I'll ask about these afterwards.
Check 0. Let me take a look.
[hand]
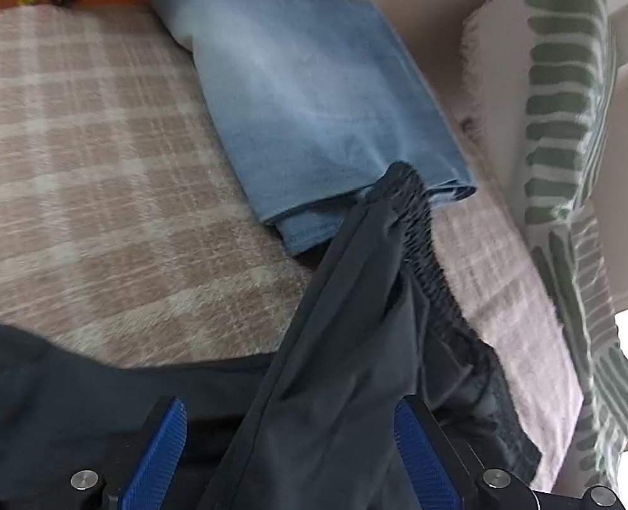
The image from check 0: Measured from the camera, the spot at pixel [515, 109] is 49.8 centimetres away.
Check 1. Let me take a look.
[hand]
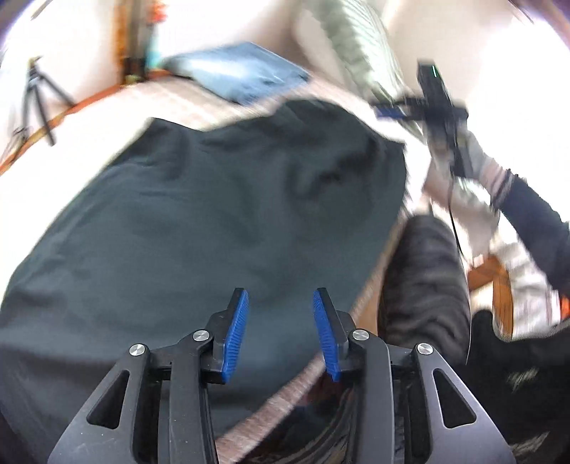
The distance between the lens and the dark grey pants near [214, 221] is 22.4 centimetres.
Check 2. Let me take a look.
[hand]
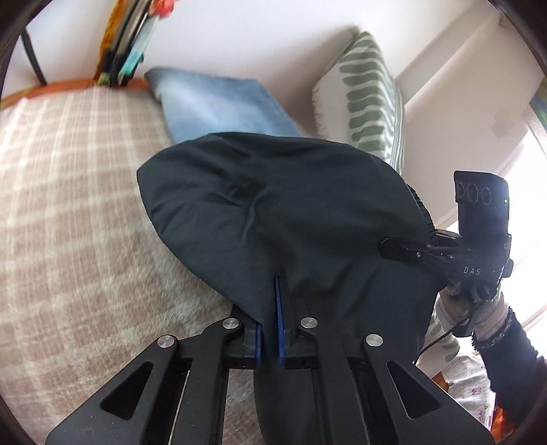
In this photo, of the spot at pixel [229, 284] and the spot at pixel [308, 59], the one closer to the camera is the spot at pixel [229, 284].
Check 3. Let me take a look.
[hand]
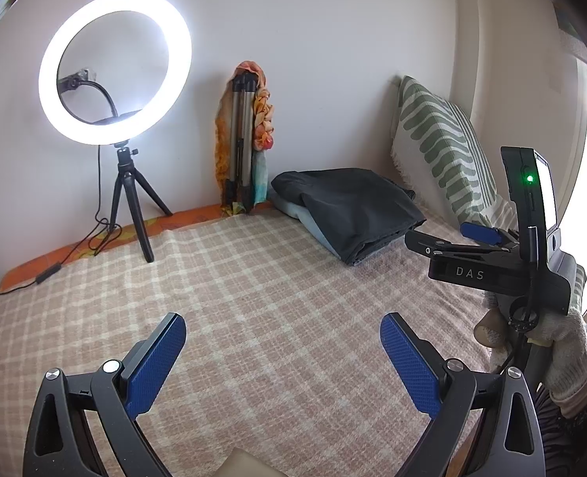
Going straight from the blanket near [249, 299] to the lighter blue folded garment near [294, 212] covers 21.0 centimetres.
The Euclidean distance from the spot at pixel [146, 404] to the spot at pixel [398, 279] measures 40.8 centimetres.
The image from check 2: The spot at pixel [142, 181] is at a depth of 12.9 centimetres.
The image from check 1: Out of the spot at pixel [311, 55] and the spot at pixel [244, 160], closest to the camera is the spot at pixel [244, 160].
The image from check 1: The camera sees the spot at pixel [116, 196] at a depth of 20.4 centimetres.
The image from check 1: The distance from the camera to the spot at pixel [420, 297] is 22.2 centimetres.
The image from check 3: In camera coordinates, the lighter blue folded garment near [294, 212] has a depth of 46.8 centimetres.
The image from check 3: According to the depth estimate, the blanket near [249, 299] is 31.7 centimetres from the camera.
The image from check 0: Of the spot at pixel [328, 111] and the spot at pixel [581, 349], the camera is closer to the spot at pixel [328, 111].
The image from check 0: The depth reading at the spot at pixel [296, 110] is 23.3 centimetres.
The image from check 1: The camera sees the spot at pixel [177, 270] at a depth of 18.9 centimetres.
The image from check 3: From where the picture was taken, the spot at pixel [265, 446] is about 16.4 centimetres away.
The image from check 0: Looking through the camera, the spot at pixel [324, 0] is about 31.3 centimetres away.
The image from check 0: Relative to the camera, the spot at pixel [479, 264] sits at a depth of 37.0 centimetres.
